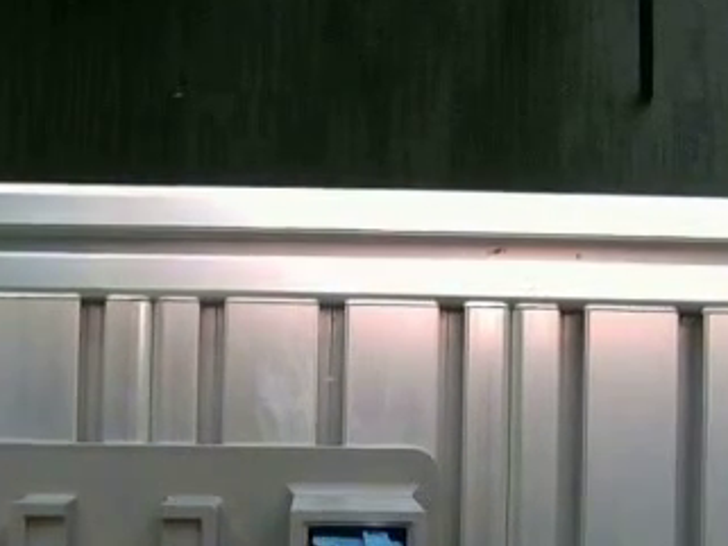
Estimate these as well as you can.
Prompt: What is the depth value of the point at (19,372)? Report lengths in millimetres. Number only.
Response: 289

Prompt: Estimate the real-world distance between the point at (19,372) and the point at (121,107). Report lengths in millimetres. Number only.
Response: 905

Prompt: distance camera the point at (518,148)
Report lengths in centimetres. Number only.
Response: 115.7

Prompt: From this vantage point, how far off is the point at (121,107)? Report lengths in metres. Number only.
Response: 1.140

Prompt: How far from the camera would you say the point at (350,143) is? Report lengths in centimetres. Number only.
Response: 114.7

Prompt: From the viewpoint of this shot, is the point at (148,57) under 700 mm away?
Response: No

